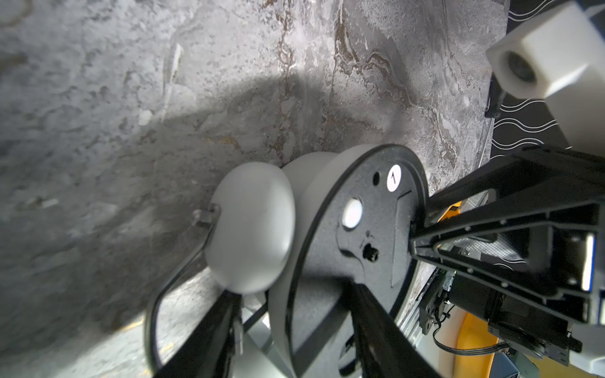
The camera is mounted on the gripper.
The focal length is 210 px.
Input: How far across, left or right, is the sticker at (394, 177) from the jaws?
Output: 5 centimetres to the right.
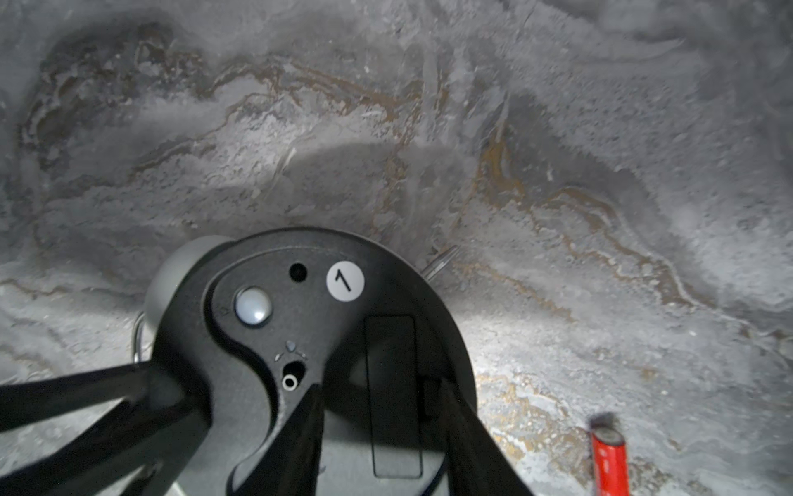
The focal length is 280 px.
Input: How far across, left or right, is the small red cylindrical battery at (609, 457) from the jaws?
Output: 11 centimetres to the right.
